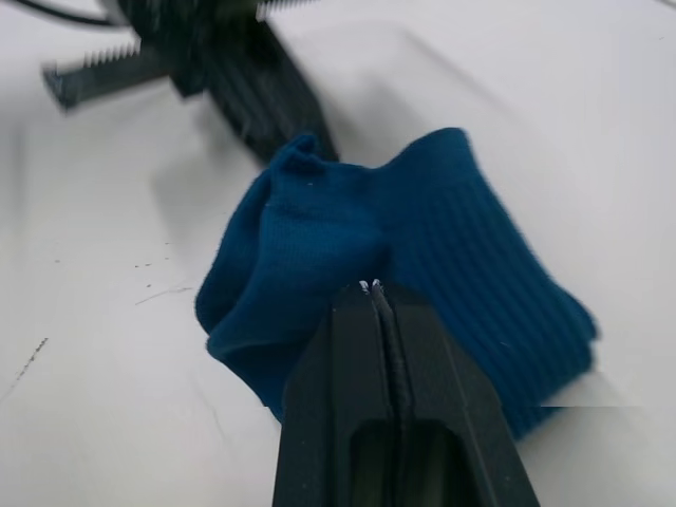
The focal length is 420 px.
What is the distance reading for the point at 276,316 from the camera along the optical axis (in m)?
0.098

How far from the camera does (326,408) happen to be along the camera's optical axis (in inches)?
2.36

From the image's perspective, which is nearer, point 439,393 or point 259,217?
point 439,393

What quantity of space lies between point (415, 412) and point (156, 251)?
149 mm

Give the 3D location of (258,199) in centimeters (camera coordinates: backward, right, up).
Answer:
(-11.6, -2.2, 1.5)

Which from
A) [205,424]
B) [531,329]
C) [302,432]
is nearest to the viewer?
[302,432]

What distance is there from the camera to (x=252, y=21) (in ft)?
0.491

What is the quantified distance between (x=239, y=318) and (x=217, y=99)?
0.093 metres

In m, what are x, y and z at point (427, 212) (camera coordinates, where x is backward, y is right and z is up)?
(-0.112, 0.024, 0.010)

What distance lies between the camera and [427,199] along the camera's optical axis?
113 mm

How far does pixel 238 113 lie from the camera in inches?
5.79

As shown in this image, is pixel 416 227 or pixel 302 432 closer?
pixel 302 432

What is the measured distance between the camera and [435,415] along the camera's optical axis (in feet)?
0.197

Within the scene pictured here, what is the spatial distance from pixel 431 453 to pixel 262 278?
53mm

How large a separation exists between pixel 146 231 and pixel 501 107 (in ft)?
0.622

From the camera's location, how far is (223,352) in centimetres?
9.9

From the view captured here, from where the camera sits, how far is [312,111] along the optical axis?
15.0 cm

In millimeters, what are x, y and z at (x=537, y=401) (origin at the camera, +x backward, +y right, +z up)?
(-98, 48, -36)

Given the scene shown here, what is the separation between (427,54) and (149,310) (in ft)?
0.680

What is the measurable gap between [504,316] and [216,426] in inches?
3.76

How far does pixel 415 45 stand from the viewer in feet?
0.818

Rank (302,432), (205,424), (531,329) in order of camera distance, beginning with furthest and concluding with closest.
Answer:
(205,424)
(531,329)
(302,432)
